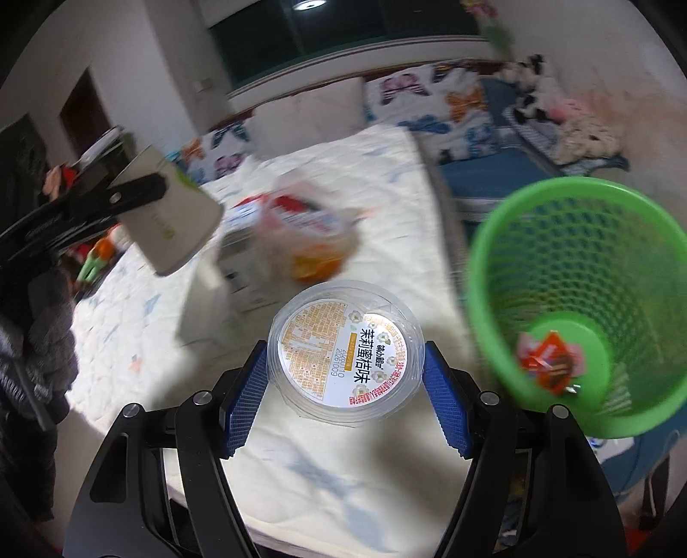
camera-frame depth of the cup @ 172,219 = 5.9 inches
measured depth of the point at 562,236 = 9.7 inches
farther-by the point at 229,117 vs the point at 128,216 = 55.2 inches
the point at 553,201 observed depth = 8.8 inches
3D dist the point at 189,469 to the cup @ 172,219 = 6.3 inches
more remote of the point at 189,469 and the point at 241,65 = the point at 241,65
